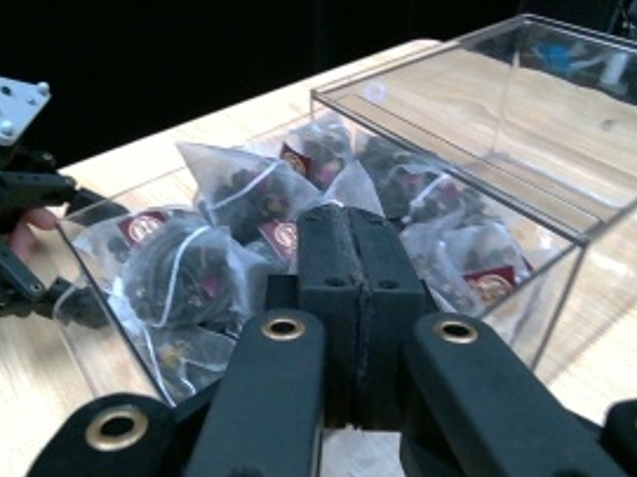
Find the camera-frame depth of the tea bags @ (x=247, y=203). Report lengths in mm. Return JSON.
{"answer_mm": 208}

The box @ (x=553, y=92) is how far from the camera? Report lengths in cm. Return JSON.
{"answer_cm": 36.0}

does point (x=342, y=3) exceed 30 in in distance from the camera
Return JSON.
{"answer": true}

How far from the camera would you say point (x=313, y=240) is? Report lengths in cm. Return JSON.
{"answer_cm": 10.3}

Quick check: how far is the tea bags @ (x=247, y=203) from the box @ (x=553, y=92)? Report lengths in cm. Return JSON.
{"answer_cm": 26.0}

